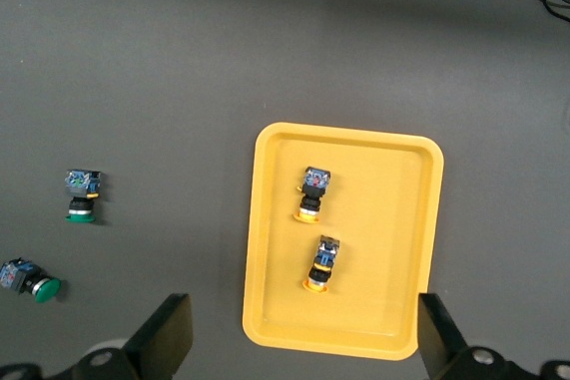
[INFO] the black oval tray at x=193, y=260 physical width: No black oval tray in this image.
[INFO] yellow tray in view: YES.
